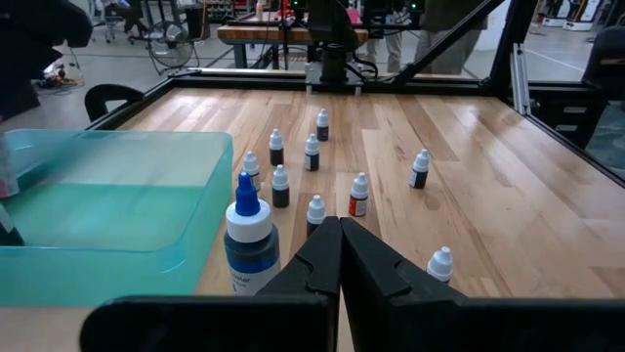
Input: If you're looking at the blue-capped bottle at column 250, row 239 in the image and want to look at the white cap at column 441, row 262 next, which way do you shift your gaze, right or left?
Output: right
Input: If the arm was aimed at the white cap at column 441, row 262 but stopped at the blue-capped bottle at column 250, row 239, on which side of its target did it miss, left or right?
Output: left
